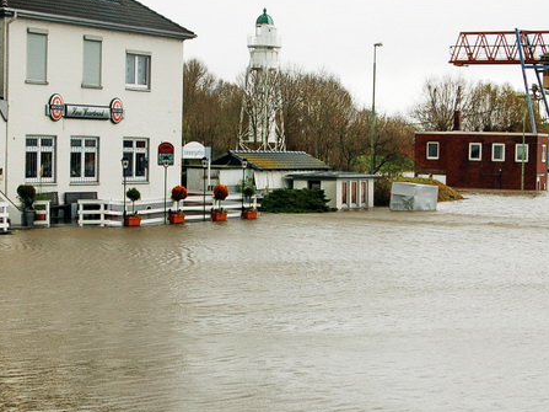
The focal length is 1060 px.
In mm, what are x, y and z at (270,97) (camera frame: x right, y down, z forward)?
(-227, -6620, 65042)

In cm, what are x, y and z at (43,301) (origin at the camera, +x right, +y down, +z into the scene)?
(-360, 149, 1654)

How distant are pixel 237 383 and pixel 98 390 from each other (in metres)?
1.50

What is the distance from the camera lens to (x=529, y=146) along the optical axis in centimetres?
7182

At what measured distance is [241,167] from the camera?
43796mm

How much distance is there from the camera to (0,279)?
19.0 m

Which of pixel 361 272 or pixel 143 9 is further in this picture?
pixel 143 9

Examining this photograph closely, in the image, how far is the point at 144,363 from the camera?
12.1m

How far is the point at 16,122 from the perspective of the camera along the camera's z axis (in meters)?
32.2

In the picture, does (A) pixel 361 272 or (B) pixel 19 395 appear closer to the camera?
(B) pixel 19 395

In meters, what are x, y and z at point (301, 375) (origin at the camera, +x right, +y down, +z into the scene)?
(0.29, 1.86, 11.73)

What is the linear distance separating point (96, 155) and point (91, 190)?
3.90 ft

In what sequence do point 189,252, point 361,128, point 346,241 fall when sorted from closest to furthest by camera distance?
point 189,252
point 346,241
point 361,128

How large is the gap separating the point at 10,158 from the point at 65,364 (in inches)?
831

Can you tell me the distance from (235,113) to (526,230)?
34117 mm

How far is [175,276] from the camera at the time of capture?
2052 cm

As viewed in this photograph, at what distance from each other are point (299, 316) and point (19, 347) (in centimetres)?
472

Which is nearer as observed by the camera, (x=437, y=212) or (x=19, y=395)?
(x=19, y=395)

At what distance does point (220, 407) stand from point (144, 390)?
3.18 ft

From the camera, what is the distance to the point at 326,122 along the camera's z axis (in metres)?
64.0

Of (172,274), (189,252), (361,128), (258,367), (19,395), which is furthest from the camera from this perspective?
(361,128)

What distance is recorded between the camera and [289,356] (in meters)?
12.8

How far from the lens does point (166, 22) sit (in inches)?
1502
